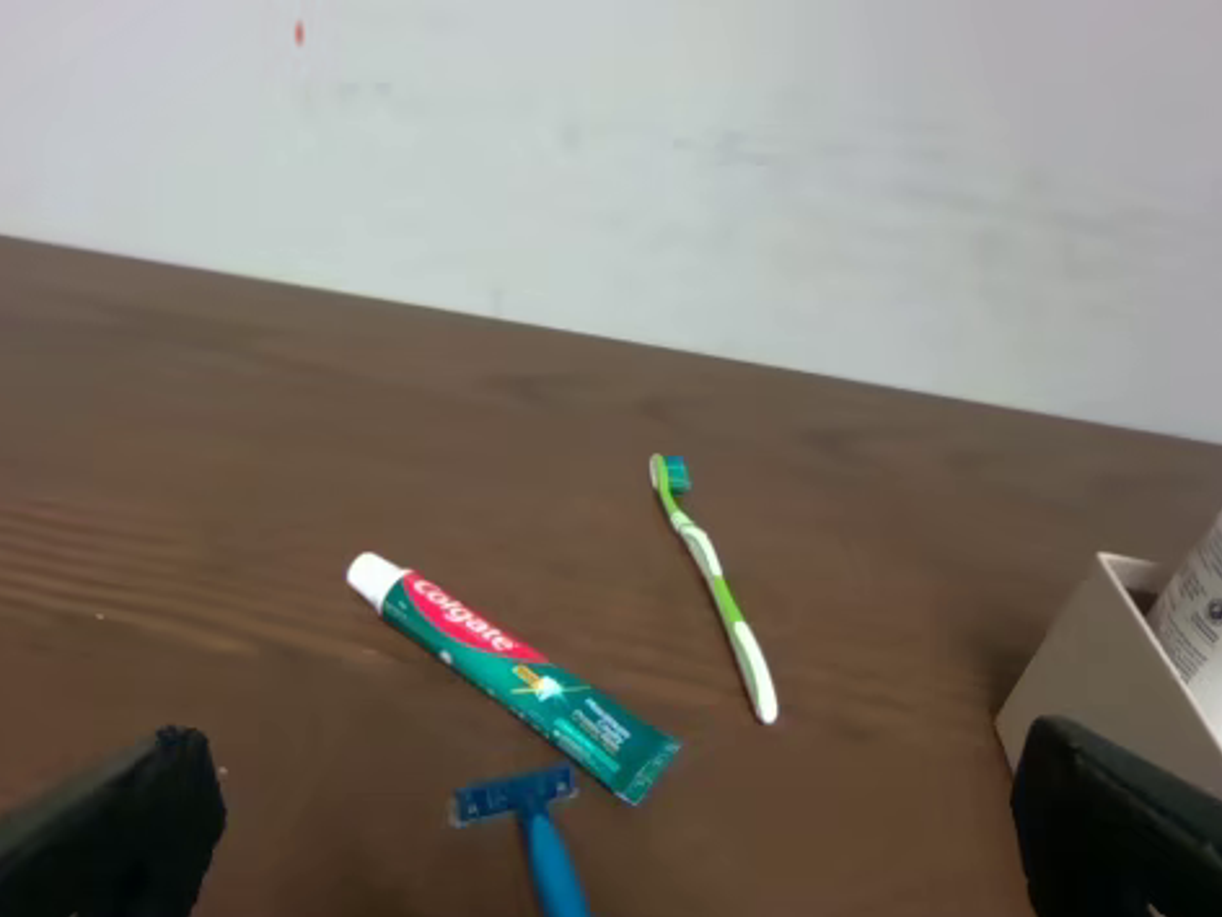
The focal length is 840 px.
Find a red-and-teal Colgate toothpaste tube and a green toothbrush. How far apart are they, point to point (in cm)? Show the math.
Red-and-teal Colgate toothpaste tube: pixel (622, 749), depth ≈ 29.3 cm
Green toothbrush: pixel (669, 475), depth ≈ 45.1 cm
Difference across the image ≈ 9.9 cm
Depth difference = 45.1 - 29.3 = 15.8 cm
Straight-line distance = √(difference across the image² + depth difference²) = √(9.9² + 15.8²) = 18.6 cm
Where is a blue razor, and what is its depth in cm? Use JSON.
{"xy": [519, 793], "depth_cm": 28.0}
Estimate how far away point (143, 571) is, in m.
0.34
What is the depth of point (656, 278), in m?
0.59
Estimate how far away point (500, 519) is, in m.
0.41
